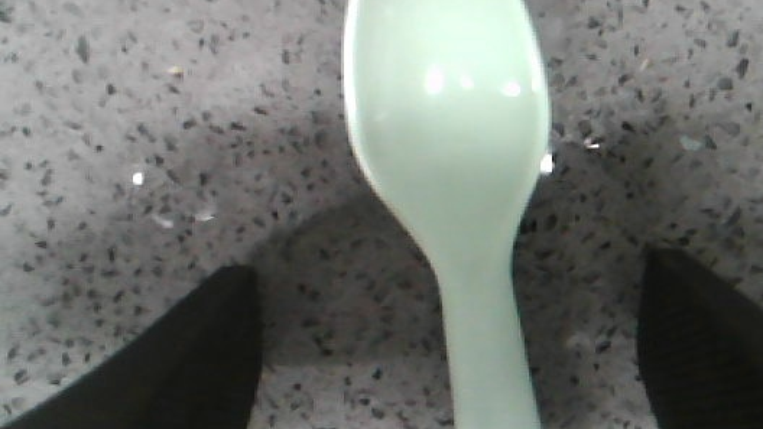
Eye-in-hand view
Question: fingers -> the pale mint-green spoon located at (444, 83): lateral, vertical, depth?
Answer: 0mm to the left, 37mm up, 8mm forward.

